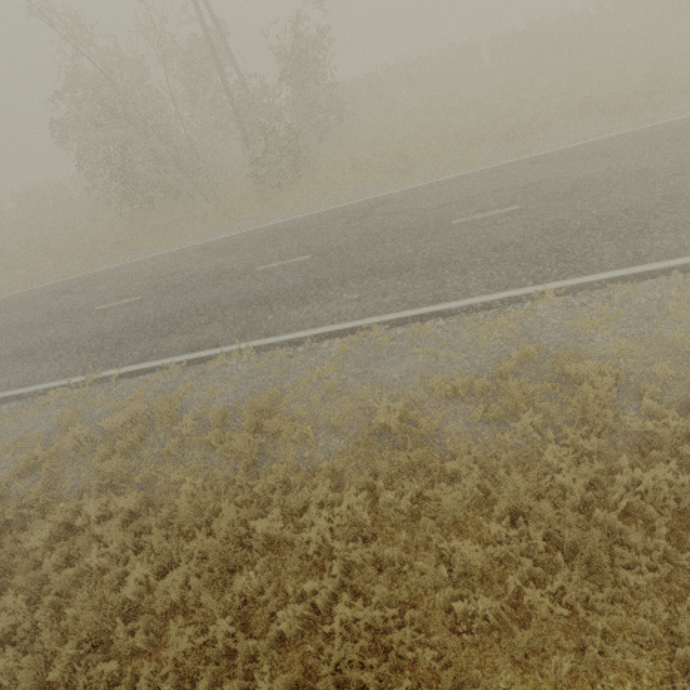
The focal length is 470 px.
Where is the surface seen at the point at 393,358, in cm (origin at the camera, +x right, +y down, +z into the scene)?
(100, 27, 982)

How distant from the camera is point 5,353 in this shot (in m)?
15.0

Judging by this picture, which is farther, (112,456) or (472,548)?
(112,456)

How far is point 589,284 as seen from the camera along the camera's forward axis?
9685 millimetres

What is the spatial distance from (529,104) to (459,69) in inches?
326

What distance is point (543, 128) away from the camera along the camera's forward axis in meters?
17.2

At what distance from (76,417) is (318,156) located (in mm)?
15798

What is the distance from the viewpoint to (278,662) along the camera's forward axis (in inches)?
226

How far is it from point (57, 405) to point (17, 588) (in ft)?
17.7

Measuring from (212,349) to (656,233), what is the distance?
33.7 ft

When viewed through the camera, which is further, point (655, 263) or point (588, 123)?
point (588, 123)

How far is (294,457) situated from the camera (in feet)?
28.1

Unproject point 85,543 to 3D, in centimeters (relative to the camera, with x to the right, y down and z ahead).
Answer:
(-440, 336, 792)

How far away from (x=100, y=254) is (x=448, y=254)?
16.4 m

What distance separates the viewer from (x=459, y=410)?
829 cm

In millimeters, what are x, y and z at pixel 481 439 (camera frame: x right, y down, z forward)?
(2203, 1539, 7758)

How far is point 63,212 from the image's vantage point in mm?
27908

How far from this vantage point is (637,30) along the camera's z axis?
866 inches

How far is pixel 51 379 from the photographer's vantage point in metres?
13.0

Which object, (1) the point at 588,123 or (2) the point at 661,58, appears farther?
(2) the point at 661,58

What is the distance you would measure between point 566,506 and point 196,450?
6646 millimetres

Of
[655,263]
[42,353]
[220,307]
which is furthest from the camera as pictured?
[42,353]

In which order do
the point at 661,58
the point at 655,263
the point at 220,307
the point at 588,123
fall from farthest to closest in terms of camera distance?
the point at 661,58 → the point at 588,123 → the point at 220,307 → the point at 655,263
